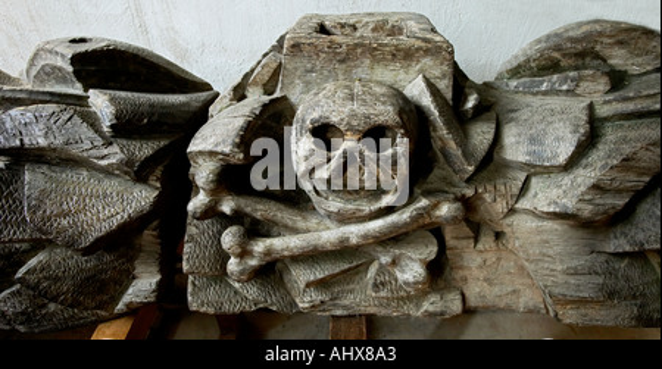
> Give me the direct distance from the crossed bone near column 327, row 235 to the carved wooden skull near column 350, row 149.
approximately 160 millimeters
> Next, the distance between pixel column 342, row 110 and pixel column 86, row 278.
approximately 534 millimeters
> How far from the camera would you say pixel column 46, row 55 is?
approximately 1109 millimeters
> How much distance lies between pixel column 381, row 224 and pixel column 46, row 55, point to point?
approximately 683 millimeters
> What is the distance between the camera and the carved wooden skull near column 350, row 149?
approximately 876 millimeters
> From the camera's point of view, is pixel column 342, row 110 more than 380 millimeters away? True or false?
true
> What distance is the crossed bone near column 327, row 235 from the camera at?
approximately 962 millimeters
